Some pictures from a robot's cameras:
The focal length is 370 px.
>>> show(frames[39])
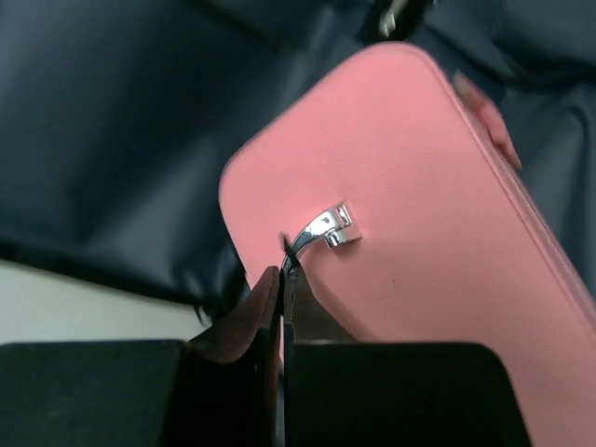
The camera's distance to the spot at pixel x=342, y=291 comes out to 15.8 cm.
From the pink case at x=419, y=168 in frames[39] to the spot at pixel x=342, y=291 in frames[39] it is 6.0 cm.
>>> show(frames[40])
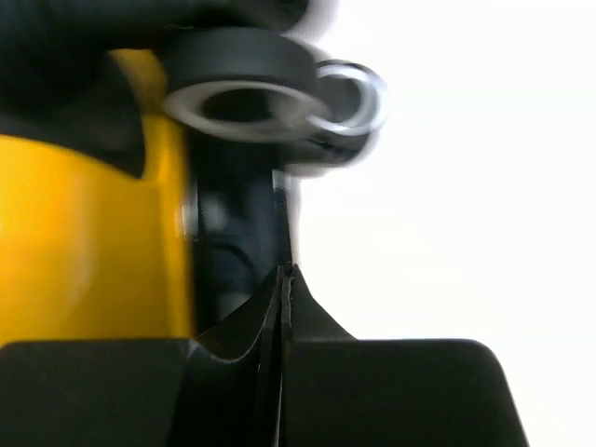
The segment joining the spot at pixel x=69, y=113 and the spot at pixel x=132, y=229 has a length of 3.8 cm.
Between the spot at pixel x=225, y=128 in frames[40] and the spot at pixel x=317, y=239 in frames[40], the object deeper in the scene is the spot at pixel x=317, y=239 in frames[40].
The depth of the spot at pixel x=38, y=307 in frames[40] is 8.7 cm.
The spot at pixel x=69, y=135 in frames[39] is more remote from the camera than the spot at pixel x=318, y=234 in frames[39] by 18.1 cm.
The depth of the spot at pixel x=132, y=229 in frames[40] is 11.4 cm.
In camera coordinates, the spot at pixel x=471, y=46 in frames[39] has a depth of 31.2 cm.
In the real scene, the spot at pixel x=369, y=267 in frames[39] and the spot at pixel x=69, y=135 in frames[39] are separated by 31.4 cm, point to point.
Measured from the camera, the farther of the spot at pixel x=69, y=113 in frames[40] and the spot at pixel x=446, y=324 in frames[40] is the spot at pixel x=446, y=324 in frames[40].
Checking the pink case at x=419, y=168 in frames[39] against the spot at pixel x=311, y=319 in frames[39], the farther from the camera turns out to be the pink case at x=419, y=168 in frames[39].
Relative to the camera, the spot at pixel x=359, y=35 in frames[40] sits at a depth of 27.3 cm.
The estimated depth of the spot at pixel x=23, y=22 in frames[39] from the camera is 29.3 cm.
